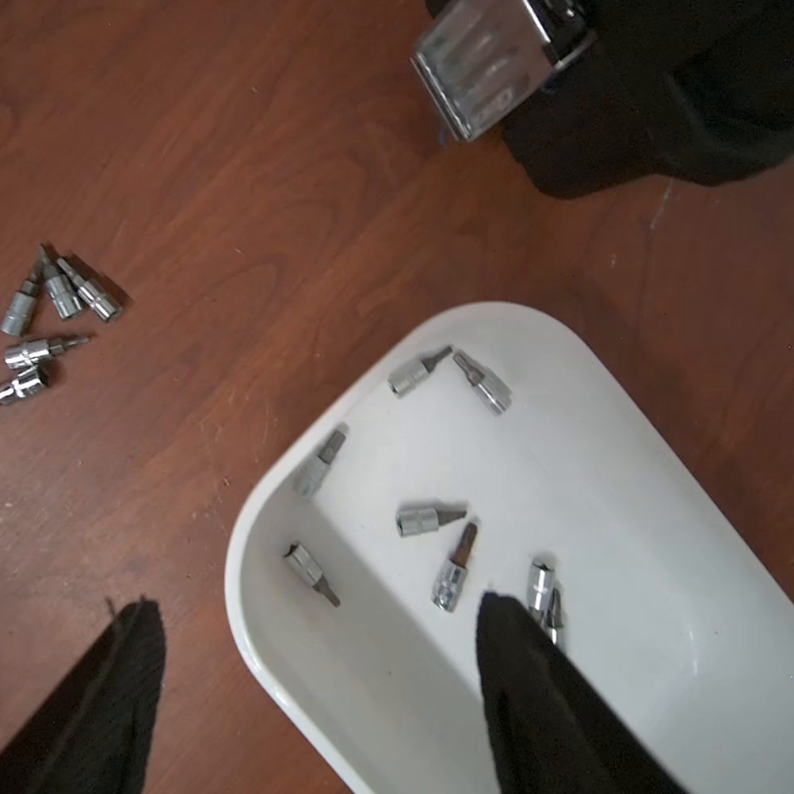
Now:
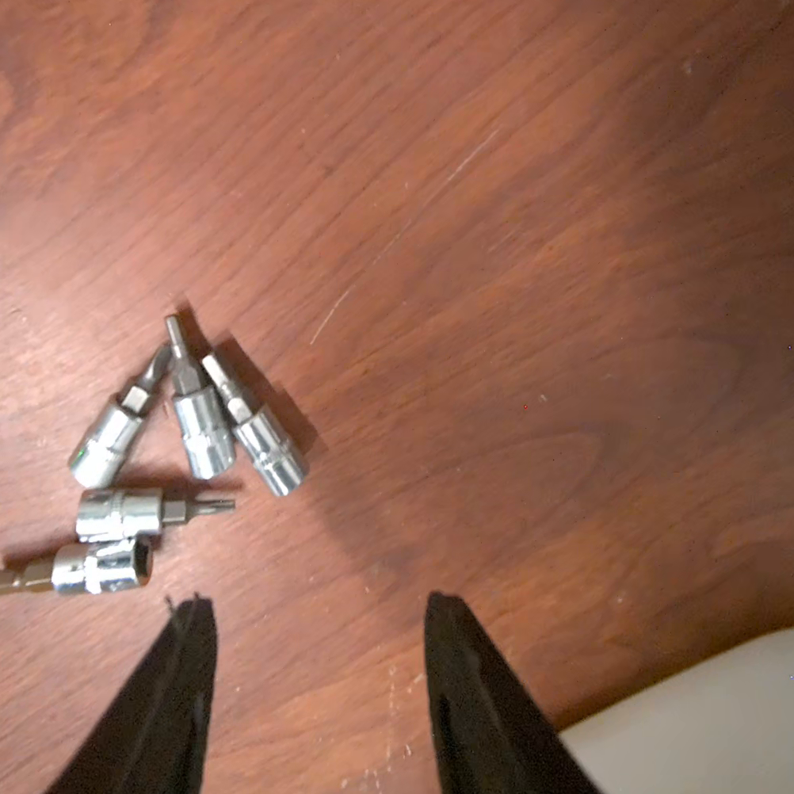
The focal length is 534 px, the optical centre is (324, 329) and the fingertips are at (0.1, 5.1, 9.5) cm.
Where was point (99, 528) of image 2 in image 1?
[17, 360]
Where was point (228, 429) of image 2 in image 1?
[74, 292]
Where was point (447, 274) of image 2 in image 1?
[172, 200]
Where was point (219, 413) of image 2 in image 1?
[68, 284]
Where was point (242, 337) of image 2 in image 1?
[79, 252]
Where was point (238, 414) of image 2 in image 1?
[78, 282]
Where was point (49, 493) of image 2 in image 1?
out of view
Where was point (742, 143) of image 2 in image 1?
[291, 113]
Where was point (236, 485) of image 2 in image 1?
[91, 334]
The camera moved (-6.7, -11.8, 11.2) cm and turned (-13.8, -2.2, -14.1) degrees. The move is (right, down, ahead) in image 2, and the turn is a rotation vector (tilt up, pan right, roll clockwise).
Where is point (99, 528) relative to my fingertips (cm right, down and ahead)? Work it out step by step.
Match in image 1: (17, 360)
Lens distortion: small
With the camera's turn undone = (17, 360) rotated by (13.8, 2.2, 14.1) degrees = (52, 157)
Disparity in y = 157 − 528 = -371 px
Pixels from centre = 157 − 329 = -172 px
Depth = (focal length × move down − pixels from centre × move ahead) ÷ disparity = (534 × (-11.8) − (-172) × 11.2) ÷ (-371) = (-6301.2 − (-1926.4)) ÷ (-371) = -4374.8 ÷ (-371) = 11.8 cm
Right of the camera ≈ -5.0 cm
Down from the camera ≈ 4.1 cm
Offset = (right, down, depth) − fingertips = (-5.0, 4.1, 11.8) − (0.1, 5.1, 9.5) = (-5.1, -1.0, 2.3) cm
Between the fingers? no
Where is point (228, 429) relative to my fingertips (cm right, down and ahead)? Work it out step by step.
Match in image 1: (74, 292)
Lens distortion: small
With the camera's turn undone = (74, 292) rotated by (13.8, 2.2, 14.1) degrees = (117, 99)
Disparity in y = 99 − 429 = -330 px
Pixels from centre = 99 − 329 = -230 px
Depth = (focal length × move down − pixels from centre × move ahead) ÷ disparity = (534 × (-11.8) − (-230) × 11.2) ÷ (-330) = (-6301.2 − (-2576)) ÷ (-330) = -3725.2 ÷ (-330) = 11.3 cm
Right of the camera = (x − centre x) × depth ÷ focal length = (228 − 324) × 11.3 ÷ 534 = -2.0 cm
Down from the camera = (y − centre y) × depth ÷ focal length = (429 − 329) × 11.3 ÷ 534 = 2.1 cm
Offset = (right, down, depth) − fingertips = (-2.0, 2.1, 11.3) − (0.1, 5.1, 9.5) = (-2.1, -3.0, 1.8) cm
Between the fingers? no
